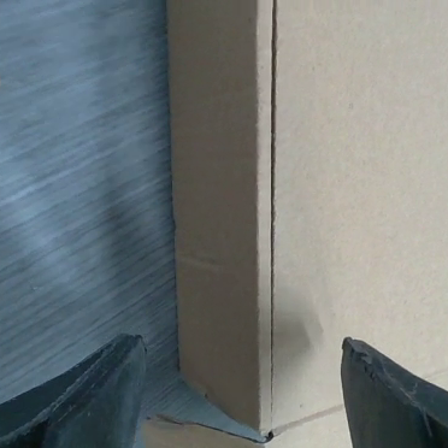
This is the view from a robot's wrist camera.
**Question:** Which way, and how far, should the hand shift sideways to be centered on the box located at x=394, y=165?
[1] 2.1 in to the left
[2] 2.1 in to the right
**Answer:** [2] 2.1 in to the right

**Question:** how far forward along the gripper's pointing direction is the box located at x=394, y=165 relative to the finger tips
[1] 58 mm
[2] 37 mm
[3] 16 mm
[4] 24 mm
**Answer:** [1] 58 mm

